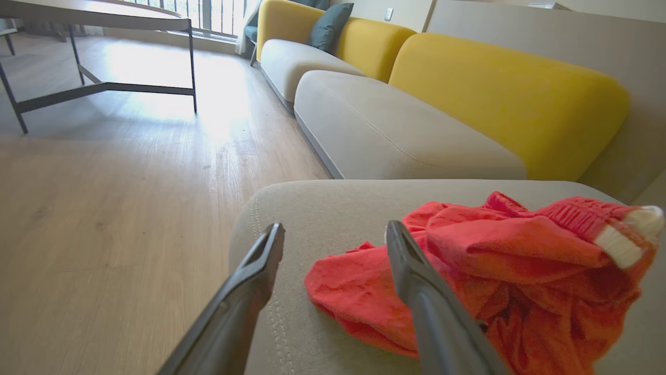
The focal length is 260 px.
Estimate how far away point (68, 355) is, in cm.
43.0
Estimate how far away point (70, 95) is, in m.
1.038
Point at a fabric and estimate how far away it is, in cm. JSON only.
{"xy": [387, 138], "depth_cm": 72.8}
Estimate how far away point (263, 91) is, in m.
1.938
